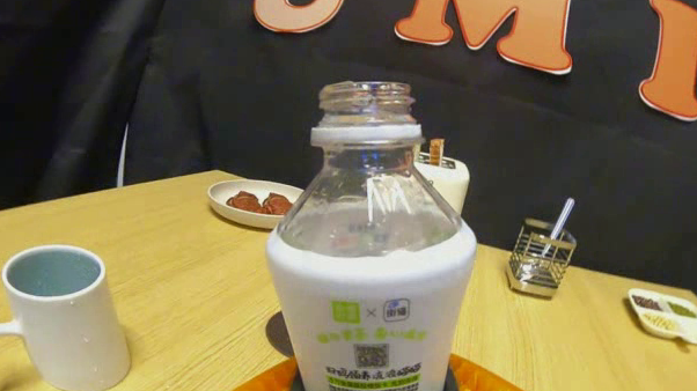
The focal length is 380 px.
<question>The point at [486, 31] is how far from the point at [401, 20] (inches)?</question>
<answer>6.5</answer>
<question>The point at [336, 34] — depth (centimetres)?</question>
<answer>70.8</answer>
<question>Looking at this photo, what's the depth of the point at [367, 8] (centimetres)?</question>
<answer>67.5</answer>
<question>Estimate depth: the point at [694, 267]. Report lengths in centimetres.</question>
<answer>50.0</answer>
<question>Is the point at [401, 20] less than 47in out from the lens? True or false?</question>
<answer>true</answer>
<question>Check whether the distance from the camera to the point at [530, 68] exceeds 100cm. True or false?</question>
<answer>false</answer>
